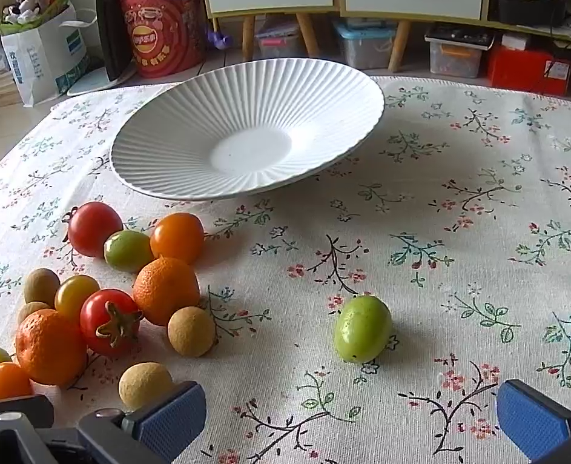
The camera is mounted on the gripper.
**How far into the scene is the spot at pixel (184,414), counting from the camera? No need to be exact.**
11cm.

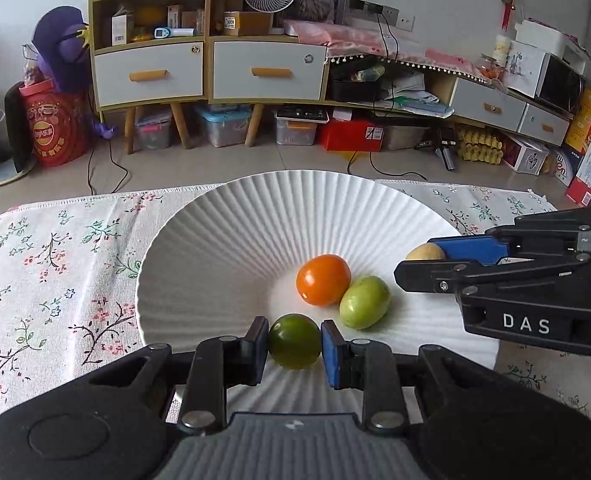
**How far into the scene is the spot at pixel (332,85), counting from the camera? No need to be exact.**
100cm.

